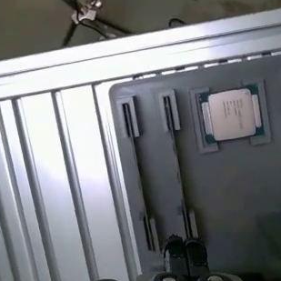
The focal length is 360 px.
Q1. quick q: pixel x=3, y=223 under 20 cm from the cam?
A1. No

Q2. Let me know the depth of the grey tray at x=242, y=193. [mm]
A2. Roughly 330 mm

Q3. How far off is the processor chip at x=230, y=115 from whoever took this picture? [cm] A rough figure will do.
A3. Roughly 31 cm

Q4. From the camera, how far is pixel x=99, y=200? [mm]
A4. Roughly 353 mm

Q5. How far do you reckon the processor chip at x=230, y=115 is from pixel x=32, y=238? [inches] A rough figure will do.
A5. Roughly 9 in

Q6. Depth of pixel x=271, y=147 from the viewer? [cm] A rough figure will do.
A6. Roughly 32 cm

